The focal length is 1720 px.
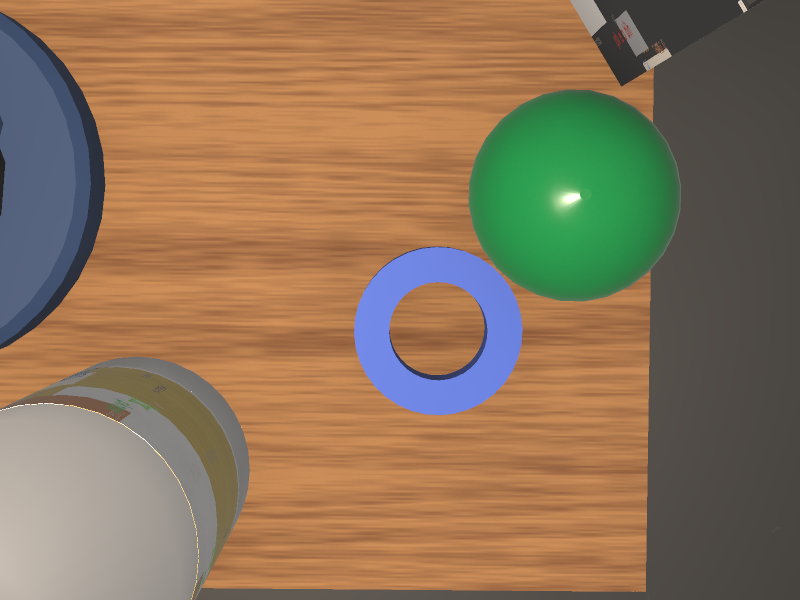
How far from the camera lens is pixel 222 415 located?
0.553 m

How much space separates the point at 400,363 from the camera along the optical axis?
55.9cm

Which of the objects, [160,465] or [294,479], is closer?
[160,465]

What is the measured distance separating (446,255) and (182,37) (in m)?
0.115

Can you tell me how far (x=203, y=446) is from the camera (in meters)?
0.488

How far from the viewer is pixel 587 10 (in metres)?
0.551

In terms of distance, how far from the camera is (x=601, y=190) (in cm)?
50.9

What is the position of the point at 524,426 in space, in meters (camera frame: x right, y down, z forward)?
(0.042, 0.043, 0.579)

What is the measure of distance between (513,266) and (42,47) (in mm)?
167

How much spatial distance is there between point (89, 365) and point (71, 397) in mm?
135

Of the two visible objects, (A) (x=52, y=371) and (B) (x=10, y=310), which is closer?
(B) (x=10, y=310)

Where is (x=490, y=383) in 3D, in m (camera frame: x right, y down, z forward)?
(0.029, 0.027, 0.559)

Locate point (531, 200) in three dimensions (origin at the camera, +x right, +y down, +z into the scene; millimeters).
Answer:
(39, -30, 513)

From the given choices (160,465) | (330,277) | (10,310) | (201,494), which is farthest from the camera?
(330,277)

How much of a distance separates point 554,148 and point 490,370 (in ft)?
0.276

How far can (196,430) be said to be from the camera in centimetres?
49.4

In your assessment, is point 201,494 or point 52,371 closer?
point 201,494

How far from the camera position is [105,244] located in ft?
1.890

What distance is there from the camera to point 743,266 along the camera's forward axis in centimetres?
57.7

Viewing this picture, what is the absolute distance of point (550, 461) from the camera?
580mm

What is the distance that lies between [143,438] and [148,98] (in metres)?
0.179

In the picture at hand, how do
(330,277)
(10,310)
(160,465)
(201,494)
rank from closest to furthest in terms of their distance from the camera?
(160,465)
(201,494)
(10,310)
(330,277)

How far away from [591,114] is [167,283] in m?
0.156
